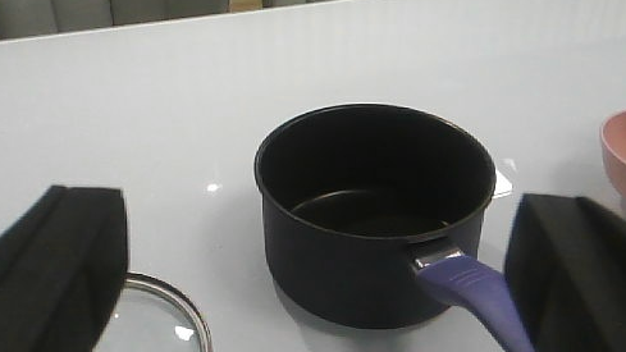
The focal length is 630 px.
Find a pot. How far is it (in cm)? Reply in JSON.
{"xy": [375, 190], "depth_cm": 54.2}
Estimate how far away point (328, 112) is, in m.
0.513
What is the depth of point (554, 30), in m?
0.902
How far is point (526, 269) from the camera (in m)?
0.097
